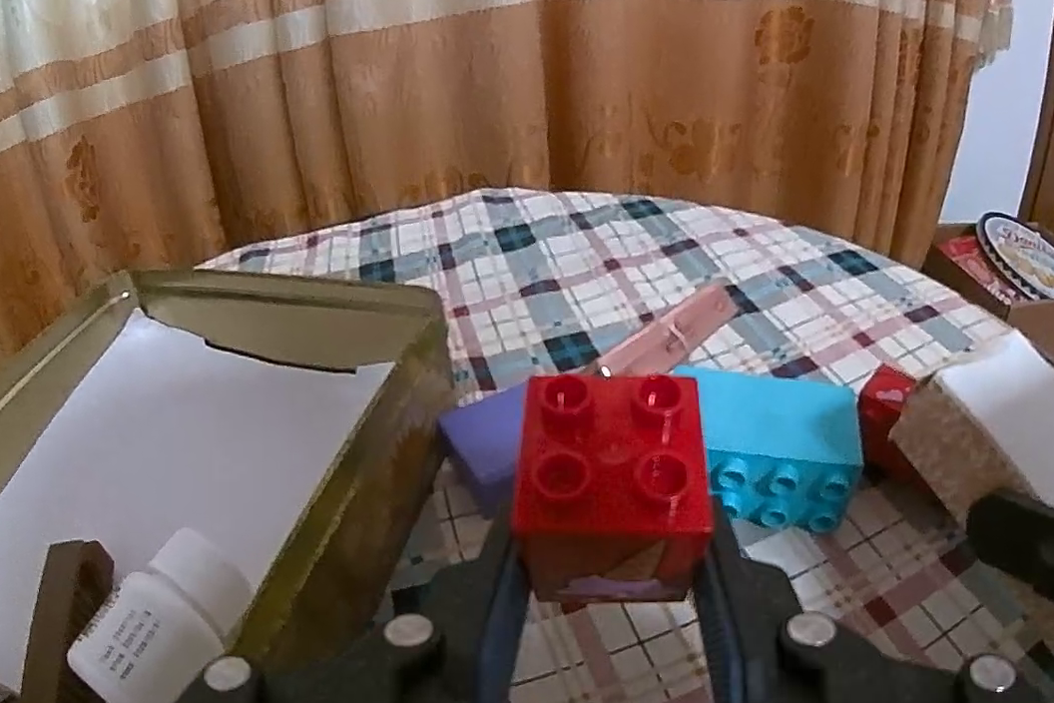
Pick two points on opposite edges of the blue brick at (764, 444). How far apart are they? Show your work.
Physical span ≈ 4.8 cm
Edges: (755, 523), (773, 378)
Span in the image = √((773 − 755)² + (523 − 378)²) = 146 px
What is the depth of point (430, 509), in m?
0.20
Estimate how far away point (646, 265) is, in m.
0.32
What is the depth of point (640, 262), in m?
0.32
